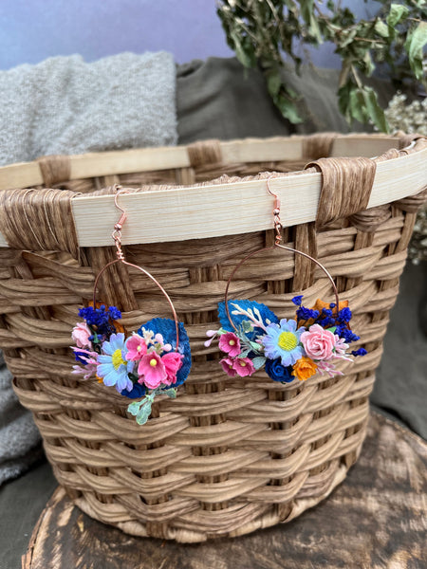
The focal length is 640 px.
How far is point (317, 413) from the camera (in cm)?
29.9
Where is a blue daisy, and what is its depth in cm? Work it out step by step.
Position in the image: (115, 364)
Edge pixels: (112, 334), (120, 393)
Size in pixels = sqrt((120 - 112)^2 + (393 - 334)^2) = 60 px
Actual size ≈ 2.1 cm
Depth = focal length * actual size / size in pixels = 640 * 2.1 / 60 = 22.4 cm
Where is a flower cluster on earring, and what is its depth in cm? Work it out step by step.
Position in the image: (283, 339)
Edge pixels: (205, 343), (359, 338)
Size in pixels = sqrt((359 - 205)^2 + (343 - 338)^2) = 154 px
Actual size ≈ 5.5 cm
Depth = focal length * actual size / size in pixels = 640 * 5.5 / 154 = 22.9 cm
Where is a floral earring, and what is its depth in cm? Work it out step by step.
Position in the image: (134, 351)
Edge pixels: (115, 195), (149, 415)
Size in pixels = sqrt((149 - 115)^2 + (415 - 195)^2) = 223 px
Actual size ≈ 7.9 cm
Depth = focal length * actual size / size in pixels = 640 * 7.9 / 223 = 22.7 cm
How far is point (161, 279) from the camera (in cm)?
23.6
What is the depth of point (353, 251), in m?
0.26
